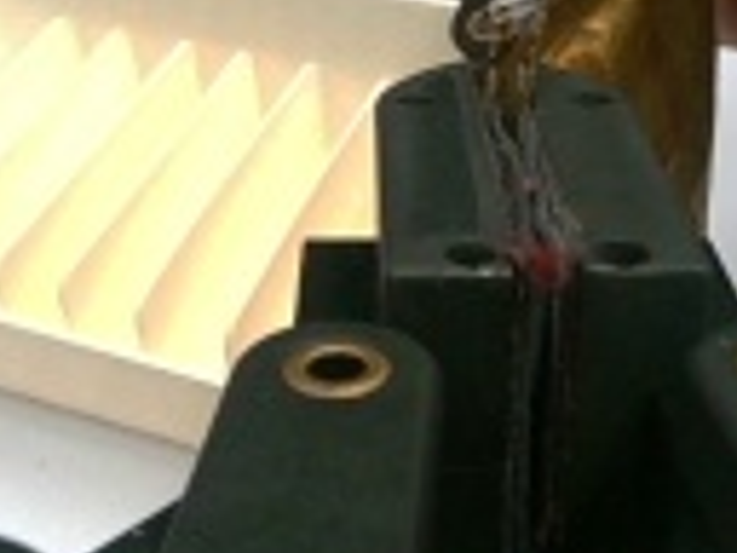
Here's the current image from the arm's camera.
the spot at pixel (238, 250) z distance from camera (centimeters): 37
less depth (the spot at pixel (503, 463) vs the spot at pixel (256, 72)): spot at pixel (503, 463)
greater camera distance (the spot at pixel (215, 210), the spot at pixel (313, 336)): spot at pixel (215, 210)
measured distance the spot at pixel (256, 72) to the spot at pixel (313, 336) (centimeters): 37
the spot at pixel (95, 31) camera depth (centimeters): 46
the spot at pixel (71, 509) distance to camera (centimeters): 38
